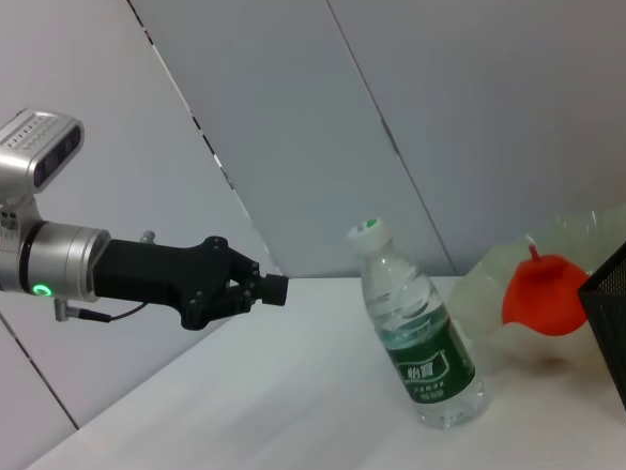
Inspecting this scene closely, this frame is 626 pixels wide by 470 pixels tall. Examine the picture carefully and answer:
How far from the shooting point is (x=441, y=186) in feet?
2.530

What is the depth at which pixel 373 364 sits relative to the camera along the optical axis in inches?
27.30

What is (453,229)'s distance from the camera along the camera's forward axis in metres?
0.795

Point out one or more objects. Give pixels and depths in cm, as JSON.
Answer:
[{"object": "bottle", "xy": [424, 347], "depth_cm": 50.2}]

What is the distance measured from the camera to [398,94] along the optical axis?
73.9cm

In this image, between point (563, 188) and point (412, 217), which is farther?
point (412, 217)

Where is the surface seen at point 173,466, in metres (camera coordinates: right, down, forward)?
(-0.149, 0.248, 0.707)

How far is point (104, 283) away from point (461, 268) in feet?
1.568

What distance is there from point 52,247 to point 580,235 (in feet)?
1.569

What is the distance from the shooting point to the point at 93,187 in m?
0.984

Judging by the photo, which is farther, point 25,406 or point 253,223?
point 253,223

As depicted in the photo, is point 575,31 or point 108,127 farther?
point 108,127

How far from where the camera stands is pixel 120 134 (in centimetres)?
100.9

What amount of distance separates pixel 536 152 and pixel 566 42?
0.392ft

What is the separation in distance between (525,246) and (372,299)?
0.229 metres

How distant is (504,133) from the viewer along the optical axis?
665mm

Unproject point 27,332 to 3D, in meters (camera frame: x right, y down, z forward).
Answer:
(-0.399, 0.136, 0.927)

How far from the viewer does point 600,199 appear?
627mm
